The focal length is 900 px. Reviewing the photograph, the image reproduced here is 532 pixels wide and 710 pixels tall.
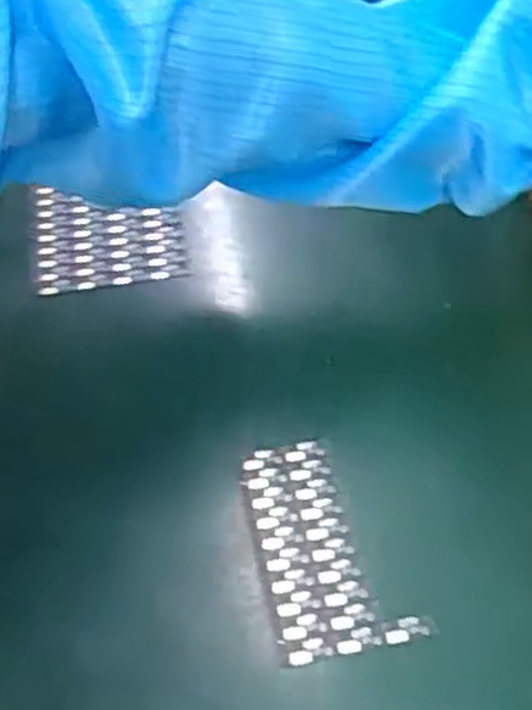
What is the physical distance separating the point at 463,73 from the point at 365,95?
0.134ft

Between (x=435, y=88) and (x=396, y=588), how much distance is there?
20.8cm

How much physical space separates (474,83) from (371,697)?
249mm

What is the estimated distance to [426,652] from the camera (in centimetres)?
36.2

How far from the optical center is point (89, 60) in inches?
12.68

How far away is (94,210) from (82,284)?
0.052 meters

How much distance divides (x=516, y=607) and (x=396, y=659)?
0.056 m

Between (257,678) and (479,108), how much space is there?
248mm

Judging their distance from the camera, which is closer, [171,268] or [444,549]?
[444,549]

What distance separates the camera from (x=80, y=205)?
1.691 feet

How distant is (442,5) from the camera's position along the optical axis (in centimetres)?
39.1

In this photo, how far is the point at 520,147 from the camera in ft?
1.276

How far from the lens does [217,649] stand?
36.4 centimetres

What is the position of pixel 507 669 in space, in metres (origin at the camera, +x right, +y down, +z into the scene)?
(0.095, 0.124, 0.358)

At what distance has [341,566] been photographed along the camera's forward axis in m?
0.383

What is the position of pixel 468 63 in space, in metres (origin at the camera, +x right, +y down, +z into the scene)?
(0.083, -0.120, 0.370)

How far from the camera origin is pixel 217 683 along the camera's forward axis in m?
0.354

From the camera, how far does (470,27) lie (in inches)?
14.76

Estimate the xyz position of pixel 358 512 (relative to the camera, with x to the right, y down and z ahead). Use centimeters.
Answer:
(4.2, 7.1, 40.8)
